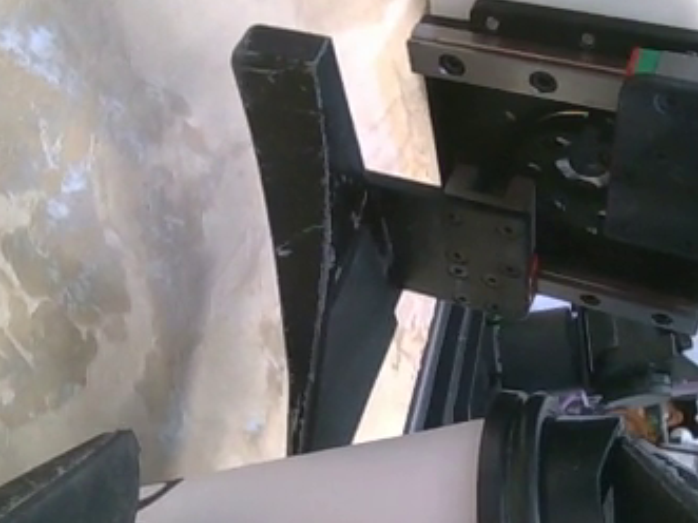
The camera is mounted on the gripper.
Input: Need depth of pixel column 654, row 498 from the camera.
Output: 11.5 centimetres
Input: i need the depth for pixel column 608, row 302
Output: 22.2 centimetres
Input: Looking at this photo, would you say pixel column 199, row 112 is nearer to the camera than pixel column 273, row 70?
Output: No
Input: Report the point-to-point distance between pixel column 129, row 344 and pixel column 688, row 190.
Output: 14.3 centimetres
